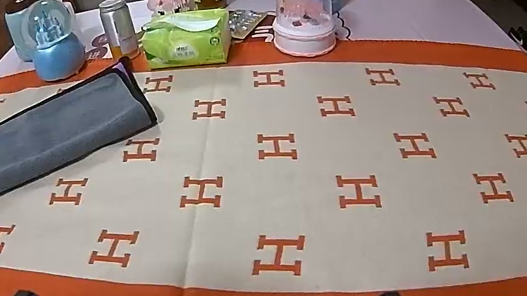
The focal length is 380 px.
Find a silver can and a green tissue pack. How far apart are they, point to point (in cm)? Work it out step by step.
Silver can: at (113, 12), depth ≈ 60.9 cm
Green tissue pack: at (186, 37), depth ≈ 57.5 cm
Gap across the image ≈ 14.9 cm
Depth gap = 60.9 − 57.5 = 3.4 cm
Straight-line distance = √(gap across the image² + depth gap²) = √(14.9² + 3.4²) = 15.3 cm
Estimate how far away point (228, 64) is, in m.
0.603
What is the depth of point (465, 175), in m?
0.382
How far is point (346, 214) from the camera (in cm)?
38.2
